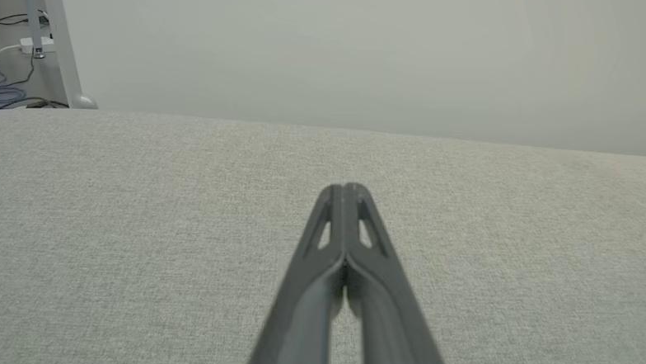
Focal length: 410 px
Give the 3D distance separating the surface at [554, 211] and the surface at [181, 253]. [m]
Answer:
0.315 meters
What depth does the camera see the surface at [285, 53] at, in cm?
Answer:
63.6 centimeters
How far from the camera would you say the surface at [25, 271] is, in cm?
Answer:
24.8 centimeters
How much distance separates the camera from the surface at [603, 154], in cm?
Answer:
51.4 centimeters
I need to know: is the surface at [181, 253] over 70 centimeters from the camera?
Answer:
No
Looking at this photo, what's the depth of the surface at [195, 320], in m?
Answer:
0.234 meters
